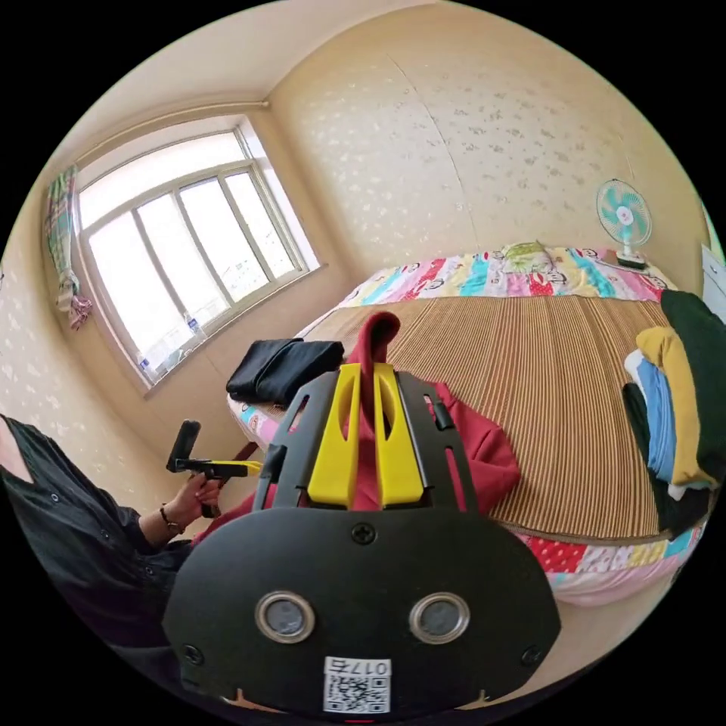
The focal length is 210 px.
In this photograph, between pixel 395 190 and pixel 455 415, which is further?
pixel 395 190

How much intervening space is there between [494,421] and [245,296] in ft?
7.064

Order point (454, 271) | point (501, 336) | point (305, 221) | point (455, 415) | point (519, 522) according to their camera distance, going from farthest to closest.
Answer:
point (305, 221) → point (454, 271) → point (501, 336) → point (455, 415) → point (519, 522)

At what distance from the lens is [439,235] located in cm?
158.7

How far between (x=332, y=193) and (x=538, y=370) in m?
2.475

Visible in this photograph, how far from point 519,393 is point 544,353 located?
196 mm

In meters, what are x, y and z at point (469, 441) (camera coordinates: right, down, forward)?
(0.237, 0.156, 0.417)

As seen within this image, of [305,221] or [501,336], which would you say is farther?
[305,221]

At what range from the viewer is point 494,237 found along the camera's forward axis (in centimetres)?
131.1

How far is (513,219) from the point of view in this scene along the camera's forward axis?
1.124 metres

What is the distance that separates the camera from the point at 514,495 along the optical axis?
29.2cm

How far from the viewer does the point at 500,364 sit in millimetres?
569

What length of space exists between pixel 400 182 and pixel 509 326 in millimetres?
1677

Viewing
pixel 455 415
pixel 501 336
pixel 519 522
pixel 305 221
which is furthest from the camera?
pixel 305 221

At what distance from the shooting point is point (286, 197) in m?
1.772

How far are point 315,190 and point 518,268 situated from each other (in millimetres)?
2239

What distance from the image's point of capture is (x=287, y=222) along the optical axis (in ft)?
6.506

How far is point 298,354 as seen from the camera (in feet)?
3.081

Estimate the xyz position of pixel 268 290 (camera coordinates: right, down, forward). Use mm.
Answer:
(-951, -807, 1944)

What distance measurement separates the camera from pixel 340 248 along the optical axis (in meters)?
2.264

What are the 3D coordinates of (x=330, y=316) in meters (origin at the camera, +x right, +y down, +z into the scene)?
(-0.233, -0.407, 1.562)

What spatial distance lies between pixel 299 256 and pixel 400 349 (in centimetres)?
199.8

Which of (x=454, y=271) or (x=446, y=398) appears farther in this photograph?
(x=454, y=271)
